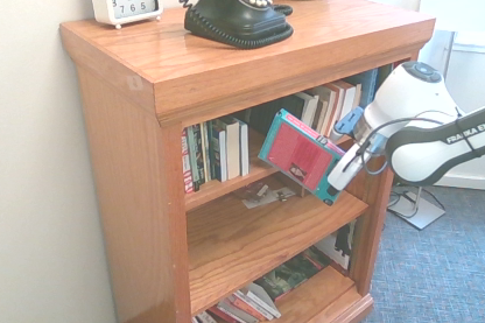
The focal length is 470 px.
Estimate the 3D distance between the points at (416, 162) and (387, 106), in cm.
13.0
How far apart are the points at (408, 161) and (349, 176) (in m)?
0.153
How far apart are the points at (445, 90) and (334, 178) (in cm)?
24.9
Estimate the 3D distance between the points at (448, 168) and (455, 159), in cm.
2.0
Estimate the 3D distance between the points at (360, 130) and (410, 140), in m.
0.159
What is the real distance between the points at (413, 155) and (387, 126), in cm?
12.3
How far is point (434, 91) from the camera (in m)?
0.768
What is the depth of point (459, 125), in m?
0.671
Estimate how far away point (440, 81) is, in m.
0.770
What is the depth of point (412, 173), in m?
0.725
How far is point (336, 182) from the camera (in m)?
0.873
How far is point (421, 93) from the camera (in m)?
0.769
